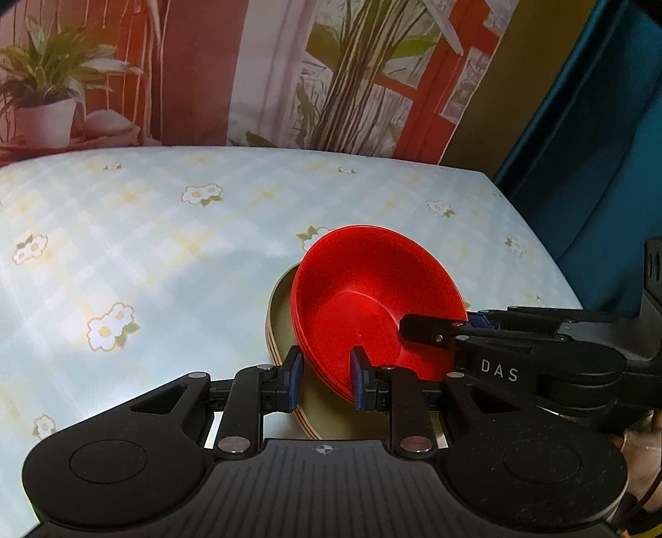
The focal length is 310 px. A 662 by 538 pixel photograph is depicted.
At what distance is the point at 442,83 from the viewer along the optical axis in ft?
1.382

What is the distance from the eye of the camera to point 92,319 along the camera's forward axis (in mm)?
196

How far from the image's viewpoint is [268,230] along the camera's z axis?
0.995 ft

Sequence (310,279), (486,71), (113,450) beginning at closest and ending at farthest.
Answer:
(113,450) < (310,279) < (486,71)

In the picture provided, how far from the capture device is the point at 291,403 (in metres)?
0.102

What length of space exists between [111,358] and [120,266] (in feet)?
0.287

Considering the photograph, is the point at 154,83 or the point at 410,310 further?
the point at 154,83

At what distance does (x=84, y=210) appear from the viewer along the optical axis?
25.5cm

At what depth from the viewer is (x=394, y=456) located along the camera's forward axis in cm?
5.7

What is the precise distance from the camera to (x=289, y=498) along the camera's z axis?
0.045 meters

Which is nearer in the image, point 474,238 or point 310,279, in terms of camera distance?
point 310,279

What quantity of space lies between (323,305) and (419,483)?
0.508ft

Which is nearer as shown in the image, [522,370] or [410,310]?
[522,370]

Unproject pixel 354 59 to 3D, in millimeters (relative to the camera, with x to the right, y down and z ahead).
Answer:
(45, -328, 376)

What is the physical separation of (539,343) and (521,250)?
0.376 m

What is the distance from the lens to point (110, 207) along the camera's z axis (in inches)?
10.53

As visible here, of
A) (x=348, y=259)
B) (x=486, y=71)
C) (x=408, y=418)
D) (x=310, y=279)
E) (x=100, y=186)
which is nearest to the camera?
(x=408, y=418)

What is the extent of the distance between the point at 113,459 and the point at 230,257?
236mm

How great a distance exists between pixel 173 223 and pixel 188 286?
0.079m

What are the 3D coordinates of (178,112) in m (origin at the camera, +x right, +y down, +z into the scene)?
(-0.230, -0.264, 0.398)

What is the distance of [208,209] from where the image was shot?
0.987 feet

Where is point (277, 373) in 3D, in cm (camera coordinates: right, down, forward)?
(-1.7, 3.4, 10.9)

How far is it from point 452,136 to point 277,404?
0.582m
